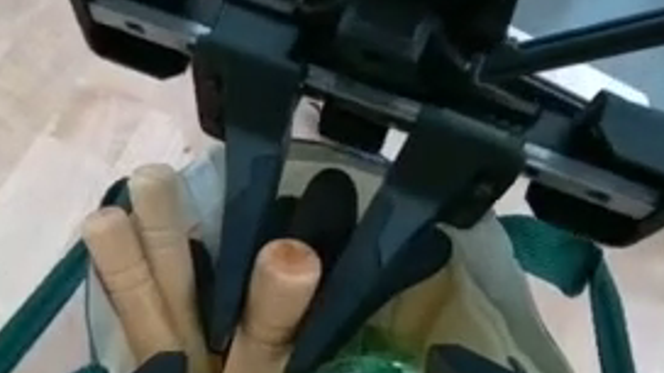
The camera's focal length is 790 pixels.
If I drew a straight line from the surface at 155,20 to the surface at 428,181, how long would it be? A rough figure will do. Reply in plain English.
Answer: Roughly 4 inches in a straight line.
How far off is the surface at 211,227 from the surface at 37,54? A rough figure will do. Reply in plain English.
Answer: roughly 13 inches
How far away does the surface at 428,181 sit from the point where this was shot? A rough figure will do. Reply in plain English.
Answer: Its depth is about 8 inches.
